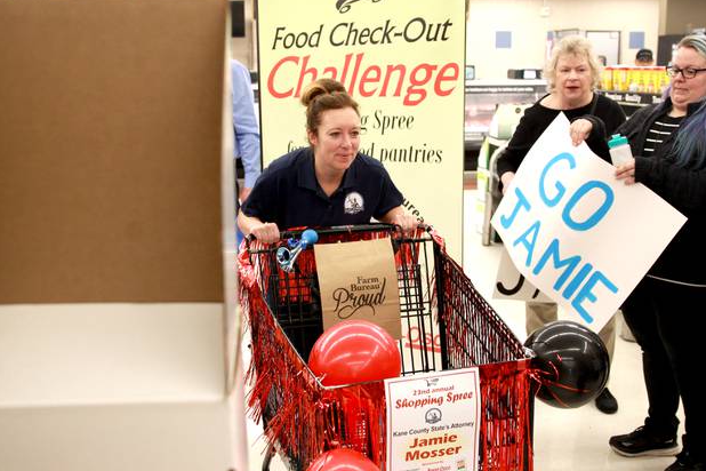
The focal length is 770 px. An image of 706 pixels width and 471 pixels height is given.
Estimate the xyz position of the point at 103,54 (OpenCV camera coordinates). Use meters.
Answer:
(-0.28, -0.20, 0.87)

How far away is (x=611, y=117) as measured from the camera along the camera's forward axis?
3403 mm

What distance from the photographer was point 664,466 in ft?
10.1

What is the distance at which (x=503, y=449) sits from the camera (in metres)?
1.89

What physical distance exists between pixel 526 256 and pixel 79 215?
7.98ft

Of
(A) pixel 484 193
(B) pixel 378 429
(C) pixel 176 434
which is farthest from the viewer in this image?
(A) pixel 484 193

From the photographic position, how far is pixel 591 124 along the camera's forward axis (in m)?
2.98

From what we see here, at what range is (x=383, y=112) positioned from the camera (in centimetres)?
367

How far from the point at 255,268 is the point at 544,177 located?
129cm

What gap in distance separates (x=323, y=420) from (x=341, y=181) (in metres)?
1.17

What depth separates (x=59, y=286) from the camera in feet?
2.95

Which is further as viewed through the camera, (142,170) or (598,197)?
(598,197)

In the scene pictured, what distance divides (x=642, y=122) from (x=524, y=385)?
5.05ft

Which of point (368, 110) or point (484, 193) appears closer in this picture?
point (368, 110)

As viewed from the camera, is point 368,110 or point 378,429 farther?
point 368,110

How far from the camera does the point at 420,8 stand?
3.51m

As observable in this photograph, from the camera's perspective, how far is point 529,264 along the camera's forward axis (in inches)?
121

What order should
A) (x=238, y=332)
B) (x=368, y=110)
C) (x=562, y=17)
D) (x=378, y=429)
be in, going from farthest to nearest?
(x=562, y=17) > (x=368, y=110) > (x=378, y=429) > (x=238, y=332)

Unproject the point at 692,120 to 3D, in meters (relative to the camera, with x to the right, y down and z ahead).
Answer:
(1.19, -0.40, 2.72)

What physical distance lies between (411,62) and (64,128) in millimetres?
2858

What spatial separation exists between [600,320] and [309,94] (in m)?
1.43

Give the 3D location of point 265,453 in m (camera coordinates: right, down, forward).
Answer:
(-0.29, 0.72, 2.57)

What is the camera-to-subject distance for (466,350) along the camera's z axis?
2.34 m
